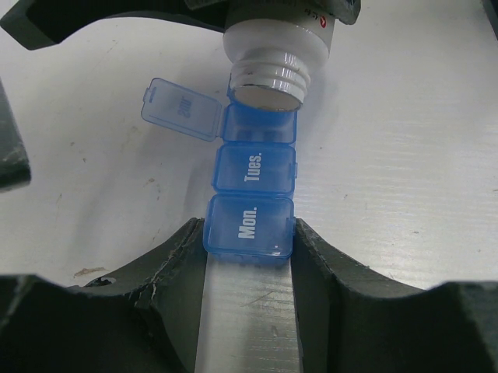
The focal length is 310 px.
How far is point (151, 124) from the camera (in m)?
0.194
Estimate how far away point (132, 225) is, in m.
0.163
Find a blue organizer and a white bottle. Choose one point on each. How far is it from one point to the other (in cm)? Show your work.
Blue organizer: pixel (250, 217), depth ≈ 13.5 cm
White bottle: pixel (277, 40), depth ≈ 12.7 cm
Offset across the image ≈ 7.5 cm
Depth offset = 13.5 − 12.7 = 0.8 cm
Total distance = √(offset across the image² + depth offset²) = √(7.5² + 0.8²) = 7.5 cm
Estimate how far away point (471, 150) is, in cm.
16.8
